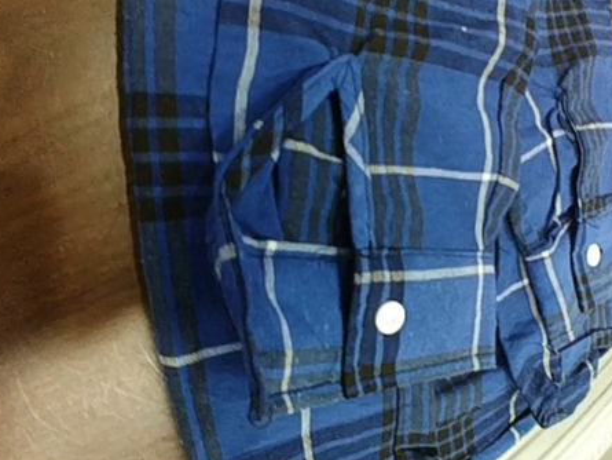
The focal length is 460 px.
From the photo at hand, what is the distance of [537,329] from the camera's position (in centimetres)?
21.9

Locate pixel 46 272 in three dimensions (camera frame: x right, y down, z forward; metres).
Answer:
(-0.080, 0.012, 0.128)

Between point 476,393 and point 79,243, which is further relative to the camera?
point 476,393

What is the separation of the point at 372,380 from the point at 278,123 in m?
0.10

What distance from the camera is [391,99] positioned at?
0.16m

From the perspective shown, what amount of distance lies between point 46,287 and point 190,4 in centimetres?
9.5

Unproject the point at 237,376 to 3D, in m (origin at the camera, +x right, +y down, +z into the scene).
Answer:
(-0.024, 0.049, 0.151)

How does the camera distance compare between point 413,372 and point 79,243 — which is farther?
point 413,372

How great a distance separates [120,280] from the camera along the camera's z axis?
13.9cm

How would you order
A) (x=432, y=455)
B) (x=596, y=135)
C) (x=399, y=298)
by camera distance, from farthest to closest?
(x=596, y=135)
(x=432, y=455)
(x=399, y=298)

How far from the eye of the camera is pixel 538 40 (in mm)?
202

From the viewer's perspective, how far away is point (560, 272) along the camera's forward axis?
21.4cm

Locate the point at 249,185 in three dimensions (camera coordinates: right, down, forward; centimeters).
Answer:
(-1.7, -1.3, 13.6)

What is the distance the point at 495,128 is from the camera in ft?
0.60

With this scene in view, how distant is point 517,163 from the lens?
0.628ft

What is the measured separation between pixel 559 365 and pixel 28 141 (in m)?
0.27

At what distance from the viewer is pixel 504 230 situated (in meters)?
0.21

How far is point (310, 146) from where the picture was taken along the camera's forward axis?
0.490 ft

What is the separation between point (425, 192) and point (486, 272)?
0.164ft

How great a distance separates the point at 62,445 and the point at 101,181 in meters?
0.09

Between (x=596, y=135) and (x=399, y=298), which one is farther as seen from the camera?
(x=596, y=135)

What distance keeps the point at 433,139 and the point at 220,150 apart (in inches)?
3.23

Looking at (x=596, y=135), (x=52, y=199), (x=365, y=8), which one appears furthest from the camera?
(x=596, y=135)
